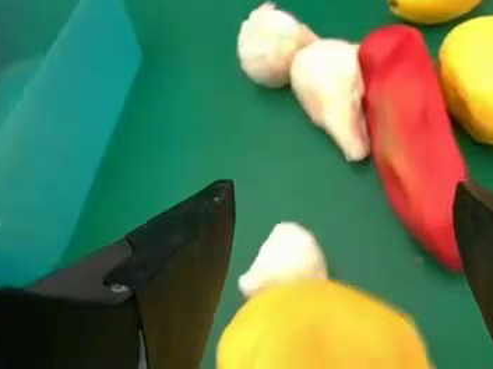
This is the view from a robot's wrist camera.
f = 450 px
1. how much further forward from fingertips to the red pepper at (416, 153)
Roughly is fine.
7 cm.
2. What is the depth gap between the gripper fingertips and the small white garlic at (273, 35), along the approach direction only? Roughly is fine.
14 cm.
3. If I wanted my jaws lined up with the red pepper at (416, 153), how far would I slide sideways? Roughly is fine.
3 cm right.
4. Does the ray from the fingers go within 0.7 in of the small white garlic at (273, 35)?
No.
